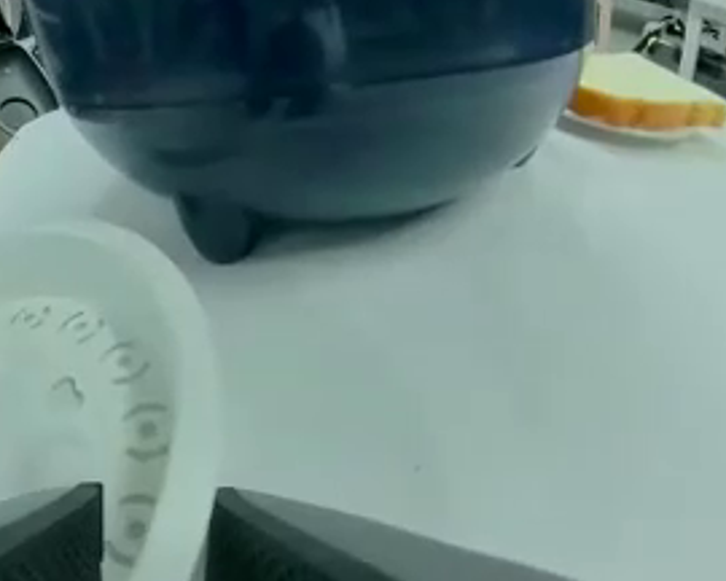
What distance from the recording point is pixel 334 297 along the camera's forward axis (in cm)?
17.8

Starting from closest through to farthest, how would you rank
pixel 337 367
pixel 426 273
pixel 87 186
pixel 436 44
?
1. pixel 436 44
2. pixel 337 367
3. pixel 426 273
4. pixel 87 186

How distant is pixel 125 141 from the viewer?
135mm

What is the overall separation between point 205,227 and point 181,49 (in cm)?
8.3

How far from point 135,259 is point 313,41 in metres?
0.093

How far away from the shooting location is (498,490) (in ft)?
0.415

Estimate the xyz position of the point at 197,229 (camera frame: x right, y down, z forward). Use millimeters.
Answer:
(-73, -29, 176)

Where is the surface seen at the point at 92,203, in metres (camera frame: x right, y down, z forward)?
(-0.176, -0.063, 0.228)

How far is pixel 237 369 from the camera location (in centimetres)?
14.8

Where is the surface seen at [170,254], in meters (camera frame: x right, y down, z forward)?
(-0.096, -0.020, 0.193)

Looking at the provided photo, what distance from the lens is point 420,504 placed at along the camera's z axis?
12.2 cm

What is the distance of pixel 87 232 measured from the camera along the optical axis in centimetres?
13.6

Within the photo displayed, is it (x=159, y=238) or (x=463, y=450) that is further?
(x=159, y=238)

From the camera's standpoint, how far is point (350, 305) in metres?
0.176

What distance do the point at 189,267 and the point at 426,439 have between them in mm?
130

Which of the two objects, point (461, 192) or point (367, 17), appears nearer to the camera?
point (367, 17)

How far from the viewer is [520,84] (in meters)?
0.147

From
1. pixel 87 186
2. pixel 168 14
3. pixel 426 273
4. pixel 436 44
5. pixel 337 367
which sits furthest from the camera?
pixel 87 186

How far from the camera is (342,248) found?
0.657ft

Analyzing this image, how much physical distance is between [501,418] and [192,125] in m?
0.144

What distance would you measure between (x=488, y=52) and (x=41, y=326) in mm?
202

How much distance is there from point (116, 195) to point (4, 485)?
20.3 cm

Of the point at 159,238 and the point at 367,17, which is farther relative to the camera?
the point at 159,238
